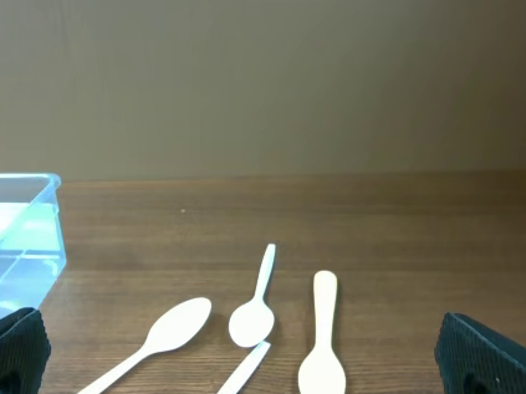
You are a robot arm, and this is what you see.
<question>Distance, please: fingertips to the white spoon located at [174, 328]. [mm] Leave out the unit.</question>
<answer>270</answer>
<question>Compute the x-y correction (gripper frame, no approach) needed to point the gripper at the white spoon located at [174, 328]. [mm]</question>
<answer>58 to the left / 184 down</answer>
